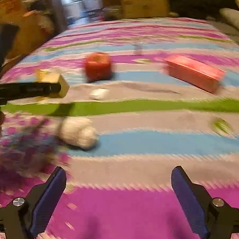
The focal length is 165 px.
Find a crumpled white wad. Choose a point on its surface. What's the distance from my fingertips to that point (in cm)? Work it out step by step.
Where the fingertips would meet: at (119, 169), depth ≈ 12.9 cm
Crumpled white wad: at (79, 133), depth ≈ 21.9 cm
Ahead = object depth - fingertip depth = 21.9 - 12.9 = 9.0 cm
Right of the fingertips ≈ -5.3 cm
Down from the fingertips ≈ -2.3 cm
Straight-line distance = √(ahead² + right² + down²) = √(9.0² + (-5.3)² + (-2.3)²) = 10.7 cm
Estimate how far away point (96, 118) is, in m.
0.281
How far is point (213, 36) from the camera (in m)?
0.556
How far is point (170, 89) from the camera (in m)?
0.315
